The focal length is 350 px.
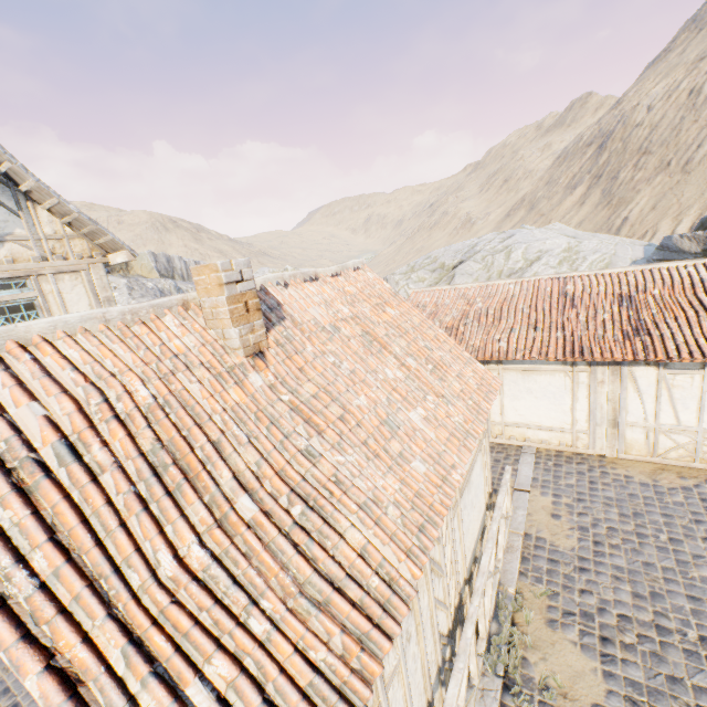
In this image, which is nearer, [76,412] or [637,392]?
[76,412]

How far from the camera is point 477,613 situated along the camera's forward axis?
494 centimetres

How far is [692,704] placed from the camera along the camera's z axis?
4.55 m

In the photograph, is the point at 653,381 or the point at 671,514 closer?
the point at 671,514

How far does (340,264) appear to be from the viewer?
775 centimetres

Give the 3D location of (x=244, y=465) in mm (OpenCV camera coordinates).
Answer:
(-1065, 1098, 3461)

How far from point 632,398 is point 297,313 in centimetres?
855

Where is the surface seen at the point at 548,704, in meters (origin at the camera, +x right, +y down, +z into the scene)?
(2.63, 4.74, 4.77)

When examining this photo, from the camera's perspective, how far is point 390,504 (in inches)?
157

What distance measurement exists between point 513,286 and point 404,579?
418 inches

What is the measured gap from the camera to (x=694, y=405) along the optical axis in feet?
26.9

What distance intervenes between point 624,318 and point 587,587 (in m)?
6.19

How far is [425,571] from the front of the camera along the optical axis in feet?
13.7

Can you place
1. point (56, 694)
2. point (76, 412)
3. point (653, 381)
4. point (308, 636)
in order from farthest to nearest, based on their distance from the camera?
point (653, 381), point (76, 412), point (308, 636), point (56, 694)

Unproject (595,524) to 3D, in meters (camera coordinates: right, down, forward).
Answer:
(5.10, 3.59, 7.44)

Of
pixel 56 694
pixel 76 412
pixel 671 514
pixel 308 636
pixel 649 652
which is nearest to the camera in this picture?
pixel 56 694

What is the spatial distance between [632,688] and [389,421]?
4857mm

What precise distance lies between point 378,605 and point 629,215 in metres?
45.8

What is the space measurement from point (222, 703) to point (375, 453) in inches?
105

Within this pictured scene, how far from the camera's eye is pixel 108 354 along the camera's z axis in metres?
3.55

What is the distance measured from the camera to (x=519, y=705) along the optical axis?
481 cm

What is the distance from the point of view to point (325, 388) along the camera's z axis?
4.85 metres

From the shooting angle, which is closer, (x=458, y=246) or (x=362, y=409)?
(x=362, y=409)
